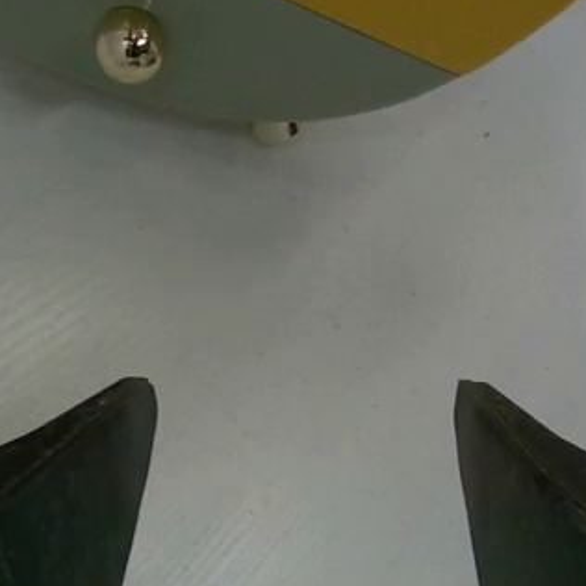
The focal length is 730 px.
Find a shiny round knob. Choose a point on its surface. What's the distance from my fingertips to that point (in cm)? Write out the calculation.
Where the fingertips would meet: pixel (301, 397), depth ≈ 14.9 cm
Shiny round knob: pixel (128, 39), depth ≈ 22.4 cm
Forward = object depth − fingertip depth = 22.4 − 14.9 = 7.5 cm
Right of the fingertips ≈ -5.6 cm
Down from the fingertips ≈ -10.2 cm
Distance = √(forward² + right² + down²) = √(7.5² + (-5.6)² + (-10.2)²) = 13.8 cm
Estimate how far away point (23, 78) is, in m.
0.272
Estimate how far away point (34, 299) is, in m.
0.251
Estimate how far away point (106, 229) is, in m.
0.273
